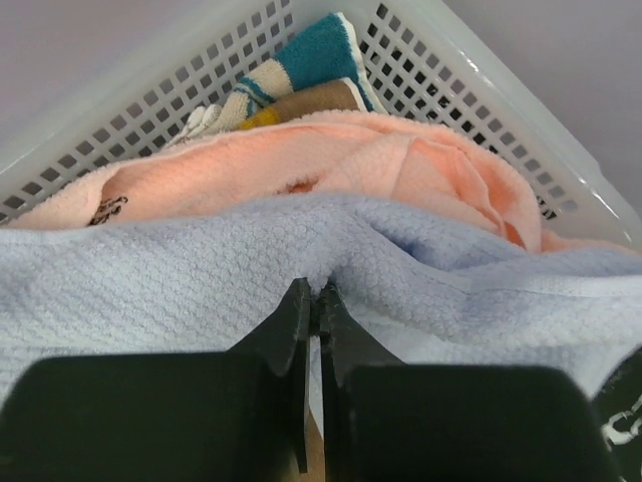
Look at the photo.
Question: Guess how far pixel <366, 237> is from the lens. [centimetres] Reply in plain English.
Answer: Pixel <366, 237> lies at roughly 15 centimetres from the camera.

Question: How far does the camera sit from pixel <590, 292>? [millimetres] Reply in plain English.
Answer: Looking through the camera, pixel <590, 292> is about 142 millimetres away.

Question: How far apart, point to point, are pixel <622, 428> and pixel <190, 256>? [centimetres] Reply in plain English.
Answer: The distance of pixel <622, 428> from pixel <190, 256> is about 35 centimetres.

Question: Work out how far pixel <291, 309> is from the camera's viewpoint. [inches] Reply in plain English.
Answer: Looking through the camera, pixel <291, 309> is about 4 inches away.

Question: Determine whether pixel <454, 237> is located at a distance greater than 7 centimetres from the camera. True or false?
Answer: true

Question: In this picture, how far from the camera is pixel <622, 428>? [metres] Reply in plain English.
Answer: Looking through the camera, pixel <622, 428> is about 0.30 metres away.

